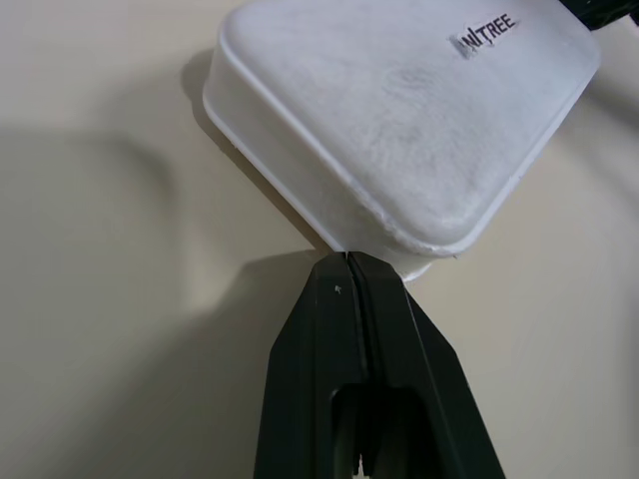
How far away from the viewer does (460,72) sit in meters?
0.115

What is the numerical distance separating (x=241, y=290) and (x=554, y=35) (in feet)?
0.520

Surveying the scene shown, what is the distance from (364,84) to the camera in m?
0.097

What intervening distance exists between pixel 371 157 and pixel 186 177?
0.051 m

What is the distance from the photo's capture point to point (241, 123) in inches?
4.00

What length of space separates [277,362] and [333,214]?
46 mm

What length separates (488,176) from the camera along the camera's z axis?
0.101 metres

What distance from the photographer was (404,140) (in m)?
0.094

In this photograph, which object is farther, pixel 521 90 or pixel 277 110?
pixel 521 90

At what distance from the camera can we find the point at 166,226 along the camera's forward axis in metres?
0.098

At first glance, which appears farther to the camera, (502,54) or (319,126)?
(502,54)

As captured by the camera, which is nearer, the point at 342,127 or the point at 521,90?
the point at 342,127

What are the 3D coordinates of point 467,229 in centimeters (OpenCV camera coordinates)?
(3.5, -0.3, 9.3)

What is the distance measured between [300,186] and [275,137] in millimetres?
14

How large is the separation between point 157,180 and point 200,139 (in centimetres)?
1.9

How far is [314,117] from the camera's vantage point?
3.46 inches

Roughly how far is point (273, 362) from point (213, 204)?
58 mm

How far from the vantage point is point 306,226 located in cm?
11.6

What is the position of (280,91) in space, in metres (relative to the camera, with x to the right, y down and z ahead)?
(-0.009, -0.034, 0.089)

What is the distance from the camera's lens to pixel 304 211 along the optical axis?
0.352 ft

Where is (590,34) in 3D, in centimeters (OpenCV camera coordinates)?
(12.3, -9.4, 17.6)
